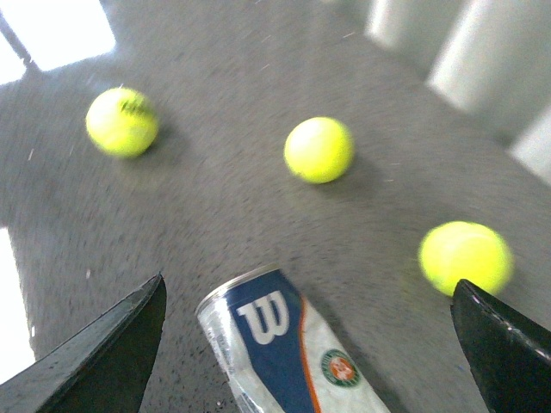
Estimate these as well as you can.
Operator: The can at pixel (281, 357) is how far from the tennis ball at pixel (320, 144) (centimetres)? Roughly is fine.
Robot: 19 centimetres.
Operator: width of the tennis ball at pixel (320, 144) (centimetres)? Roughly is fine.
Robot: 7 centimetres.
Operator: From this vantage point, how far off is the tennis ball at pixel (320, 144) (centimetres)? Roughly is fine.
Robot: 33 centimetres.
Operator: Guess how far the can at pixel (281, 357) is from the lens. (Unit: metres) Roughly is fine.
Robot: 0.22 metres.
